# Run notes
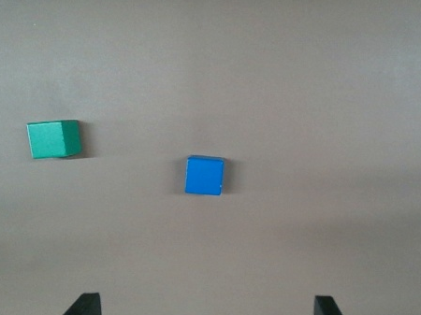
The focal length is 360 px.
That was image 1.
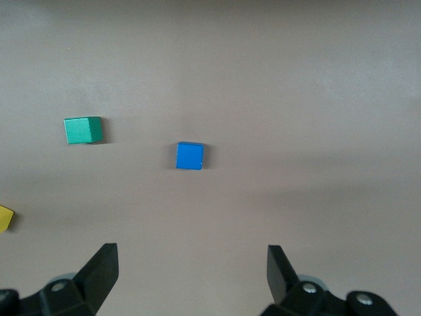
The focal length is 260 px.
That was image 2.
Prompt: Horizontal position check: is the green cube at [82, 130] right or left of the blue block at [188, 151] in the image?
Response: Left

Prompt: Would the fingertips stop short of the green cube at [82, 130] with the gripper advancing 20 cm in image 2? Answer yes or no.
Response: Yes

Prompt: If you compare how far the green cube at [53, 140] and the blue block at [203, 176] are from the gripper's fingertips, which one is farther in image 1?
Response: The green cube

